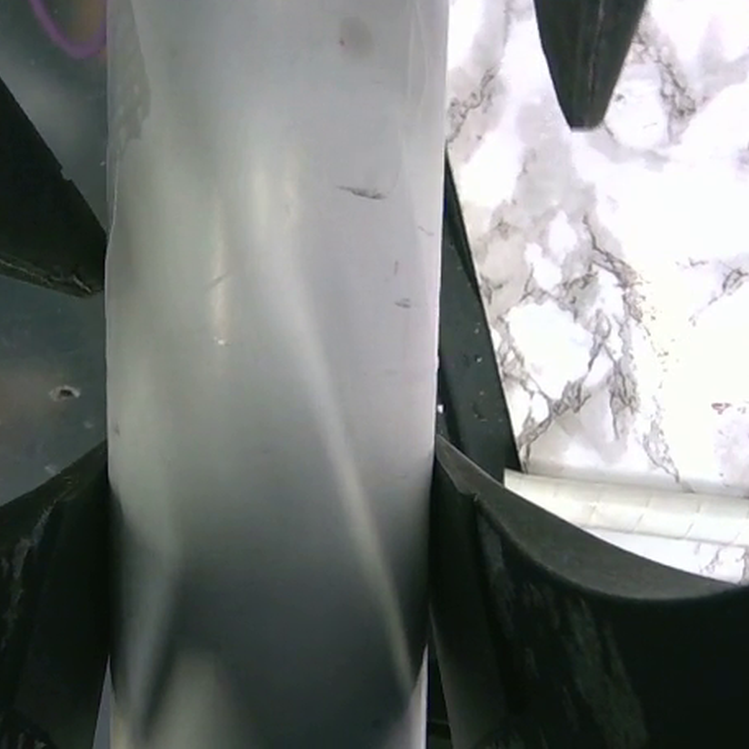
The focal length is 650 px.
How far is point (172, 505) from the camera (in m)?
0.09
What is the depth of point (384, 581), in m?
0.10
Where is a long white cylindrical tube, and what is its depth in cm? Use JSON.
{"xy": [276, 176], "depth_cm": 8.7}
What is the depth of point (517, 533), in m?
0.09
